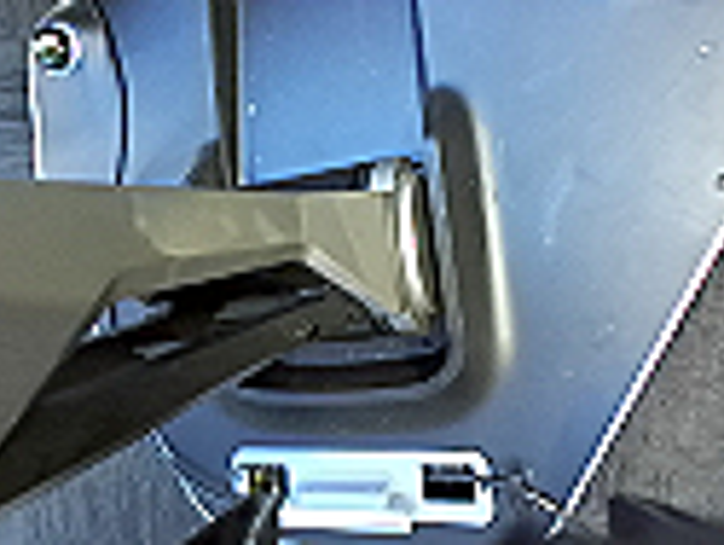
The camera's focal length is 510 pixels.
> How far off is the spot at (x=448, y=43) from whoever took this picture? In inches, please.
Its depth is about 15.2in.
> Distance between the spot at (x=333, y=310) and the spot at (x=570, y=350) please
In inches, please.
They're about 7.7in apart.
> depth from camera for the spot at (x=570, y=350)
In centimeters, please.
Its depth is about 36.5cm.
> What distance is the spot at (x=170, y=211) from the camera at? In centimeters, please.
Depth: 15.6cm.
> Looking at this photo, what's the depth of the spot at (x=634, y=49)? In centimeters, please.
34.7cm or so.
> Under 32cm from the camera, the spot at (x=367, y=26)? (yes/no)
no
